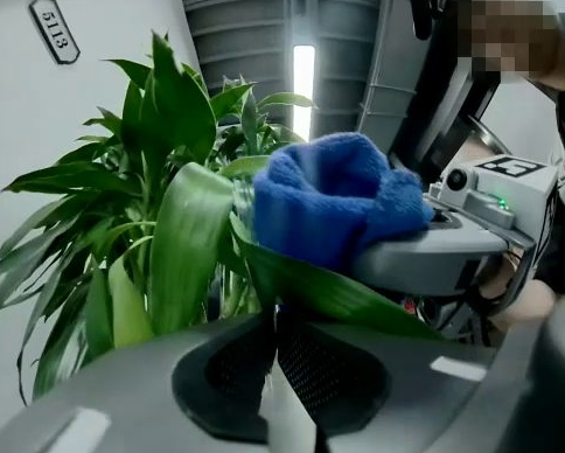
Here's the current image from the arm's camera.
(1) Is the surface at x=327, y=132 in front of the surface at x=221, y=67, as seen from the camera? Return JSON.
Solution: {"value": false}
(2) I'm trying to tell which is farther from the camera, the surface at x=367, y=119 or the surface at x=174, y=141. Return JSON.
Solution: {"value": "surface at x=367, y=119"}
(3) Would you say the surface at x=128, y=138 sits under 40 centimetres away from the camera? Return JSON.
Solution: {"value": true}
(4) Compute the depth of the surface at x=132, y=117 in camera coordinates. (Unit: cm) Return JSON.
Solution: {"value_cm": 19.6}
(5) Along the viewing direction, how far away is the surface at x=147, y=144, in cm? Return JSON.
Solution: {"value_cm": 21.6}
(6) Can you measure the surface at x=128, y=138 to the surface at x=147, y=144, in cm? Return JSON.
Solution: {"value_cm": 5.0}
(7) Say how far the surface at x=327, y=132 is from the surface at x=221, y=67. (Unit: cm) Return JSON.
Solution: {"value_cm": 154.9}
